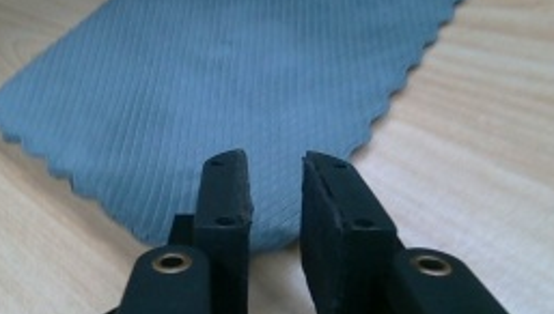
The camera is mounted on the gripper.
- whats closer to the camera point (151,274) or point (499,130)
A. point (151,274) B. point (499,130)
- A.
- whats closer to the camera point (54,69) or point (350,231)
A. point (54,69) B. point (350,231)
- B.
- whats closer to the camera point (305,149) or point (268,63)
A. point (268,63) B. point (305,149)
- B.
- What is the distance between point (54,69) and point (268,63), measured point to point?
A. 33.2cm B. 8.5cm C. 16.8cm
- B.
